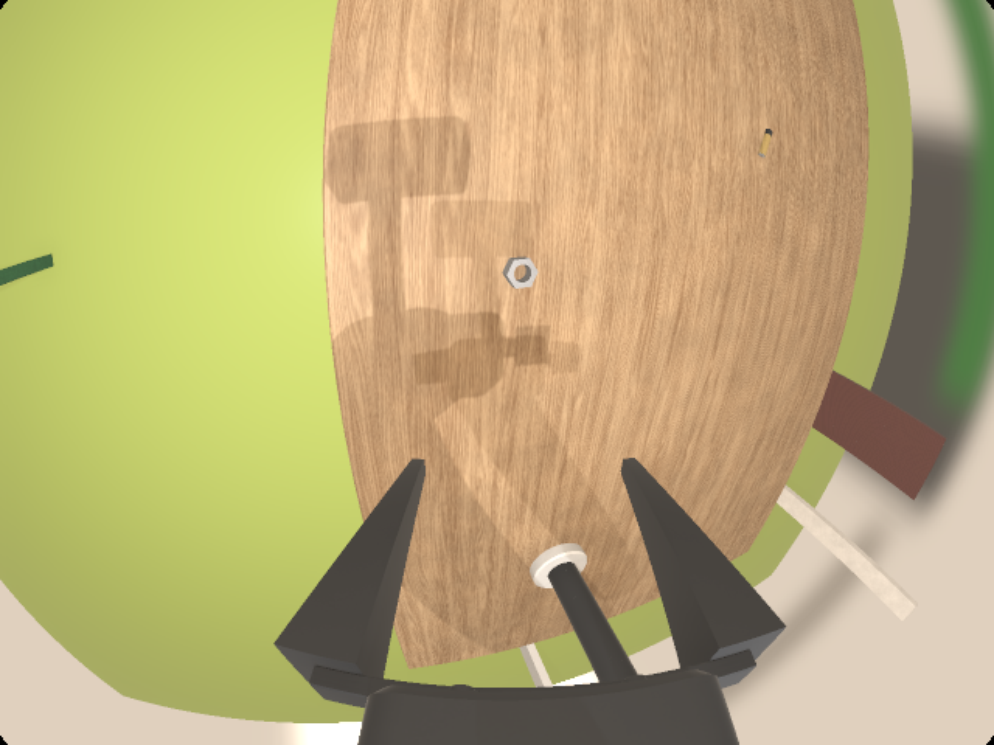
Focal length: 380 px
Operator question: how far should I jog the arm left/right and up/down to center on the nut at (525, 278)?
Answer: right by 0.012 m, up by 0.042 m
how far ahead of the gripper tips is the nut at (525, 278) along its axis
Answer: 0.217 m
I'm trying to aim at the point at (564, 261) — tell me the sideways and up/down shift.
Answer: right by 0.049 m, up by 0.057 m
